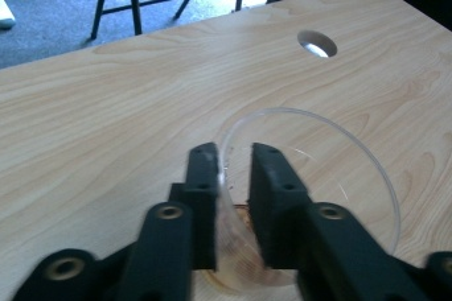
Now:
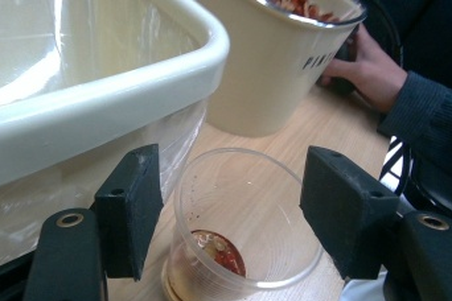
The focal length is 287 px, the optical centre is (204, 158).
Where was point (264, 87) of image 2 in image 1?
out of view
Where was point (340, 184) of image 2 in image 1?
on the gripper
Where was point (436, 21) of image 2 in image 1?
out of view
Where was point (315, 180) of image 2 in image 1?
on the gripper
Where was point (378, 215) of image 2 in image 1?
on the gripper
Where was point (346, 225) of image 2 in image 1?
on the gripper
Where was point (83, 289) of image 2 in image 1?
on the gripper
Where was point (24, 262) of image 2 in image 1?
on the gripper
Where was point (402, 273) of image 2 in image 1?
on the gripper
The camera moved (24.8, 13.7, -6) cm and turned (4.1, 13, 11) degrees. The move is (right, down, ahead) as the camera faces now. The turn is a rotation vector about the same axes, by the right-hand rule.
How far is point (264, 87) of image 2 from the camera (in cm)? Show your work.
Same point in image 1: out of view, so can't triangulate
Estimated depth ~ 25.7 cm
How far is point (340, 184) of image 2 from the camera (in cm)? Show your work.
Same point in image 1: it moves with the camera, so can't triangulate
Estimated depth ~ 8.1 cm
